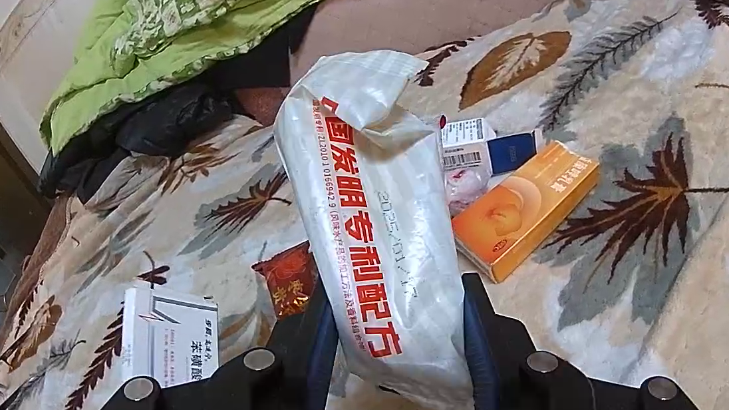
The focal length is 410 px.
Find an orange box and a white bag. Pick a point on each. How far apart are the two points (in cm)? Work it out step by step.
Orange box: at (501, 228), depth: about 24.0 cm
White bag: at (360, 159), depth: about 11.7 cm
Offset across the image: about 8.2 cm
Depth offset = 24.0 - 11.7 = 12.3 cm
Straight-line distance = sqrt(offset across the image^2 + depth offset^2) = sqrt(8.2^2 + 12.3^2) = 14.8 cm
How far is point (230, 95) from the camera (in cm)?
61.8
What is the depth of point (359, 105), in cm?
11.9
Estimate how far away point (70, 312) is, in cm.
39.3
